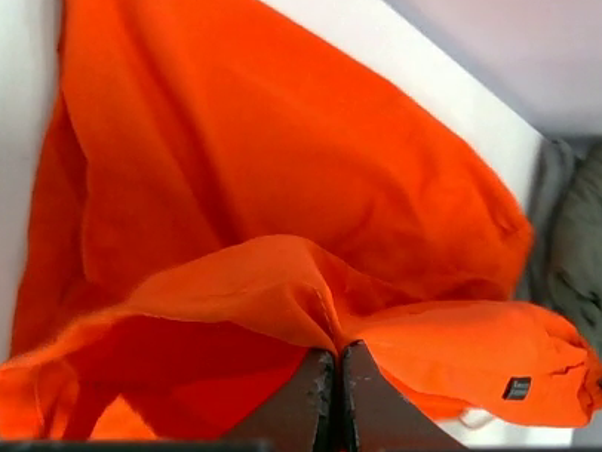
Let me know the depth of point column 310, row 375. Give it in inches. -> 4 inches
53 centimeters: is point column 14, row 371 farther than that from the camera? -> no
